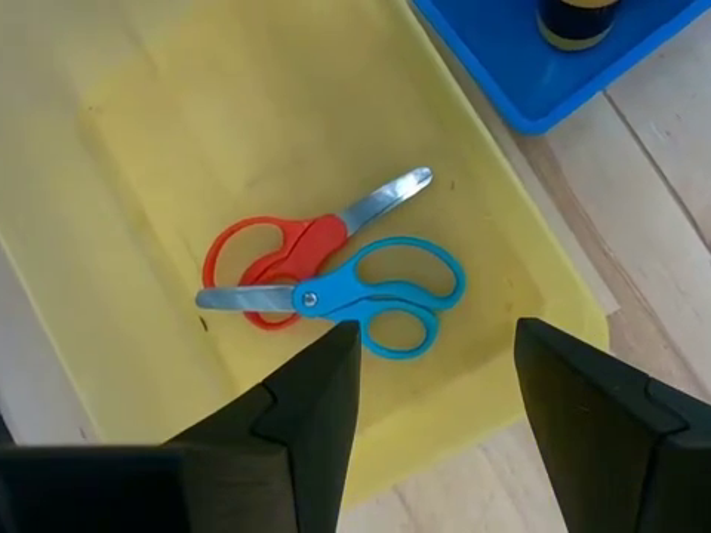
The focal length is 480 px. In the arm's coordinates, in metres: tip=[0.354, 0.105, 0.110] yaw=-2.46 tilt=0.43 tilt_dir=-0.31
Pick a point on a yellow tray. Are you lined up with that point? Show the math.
Yellow tray: pixel (80, 119)
Spot straight below the gripper: (487, 304)
Gap right in the picture ≈ -0.220 m
Gap up in the picture ≈ 0.099 m
Picture right, in the arm's axes = (cos(yaw), sin(yaw)) = (cos(-2.46), sin(-2.46)) = (-0.777, -0.630)
Picture up, in the arm's axes = (-sin(yaw), cos(yaw)) = (0.630, -0.777)
Move = gap right * picture right + gap up * picture up = -0.220 * (-0.777, -0.630) + 0.099 * (0.630, -0.777) = (0.233, 0.062) m
Goal = tip + move = (0.354, 0.105) + (0.233, 0.062) = (0.587, 0.167) m
Distance to move = sqrt(0.233^2 + 0.062^2) = 0.241 m
Lined up (within 0.02 m)? 0.241 >= 0.02, so no
